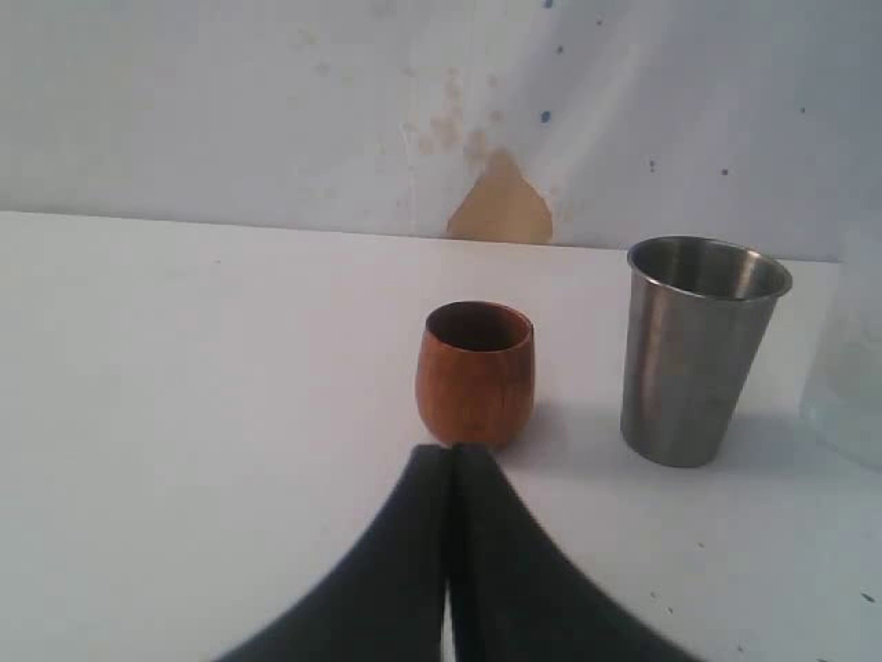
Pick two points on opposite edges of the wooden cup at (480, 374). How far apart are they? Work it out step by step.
Actual size ≈ 6.9 cm
Opposite edges: (417, 369), (534, 379)
Size in the image = sqrt((534 - 417)^2 + (379 - 369)^2) = 117 px
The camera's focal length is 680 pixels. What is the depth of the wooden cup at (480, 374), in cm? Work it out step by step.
Distance from the camera = focal length * actual size / size in the image = 680 * 6.9 / 117 = 40.1 cm
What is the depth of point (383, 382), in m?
0.476
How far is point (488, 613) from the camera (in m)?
0.068
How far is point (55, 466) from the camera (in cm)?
38.7
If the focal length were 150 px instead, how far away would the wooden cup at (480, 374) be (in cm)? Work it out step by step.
Distance from the camera = focal length * actual size / size in the image = 150 * 6.9 / 117 = 8.8 cm
